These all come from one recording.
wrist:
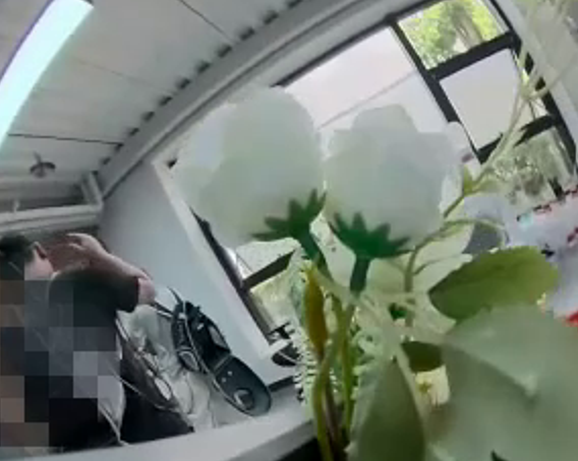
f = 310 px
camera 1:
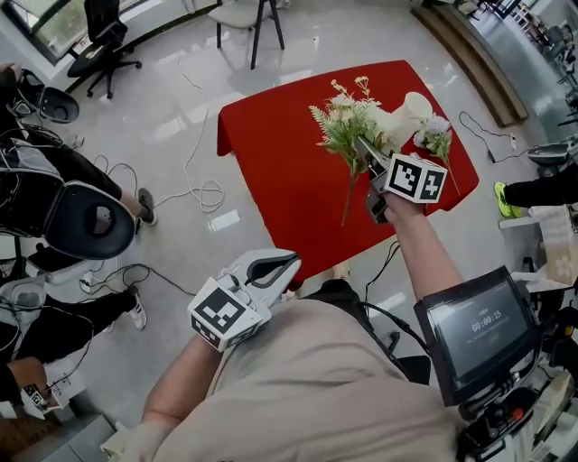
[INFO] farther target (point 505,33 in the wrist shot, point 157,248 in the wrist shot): point 157,248 in the wrist shot
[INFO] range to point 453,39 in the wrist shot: 2.32 m
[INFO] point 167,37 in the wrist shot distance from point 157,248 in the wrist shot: 2.03 m
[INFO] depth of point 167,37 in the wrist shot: 2.13 m
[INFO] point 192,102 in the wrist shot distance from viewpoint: 2.83 m
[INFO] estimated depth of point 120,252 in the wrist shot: 3.54 m
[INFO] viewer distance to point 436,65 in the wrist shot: 2.39 m
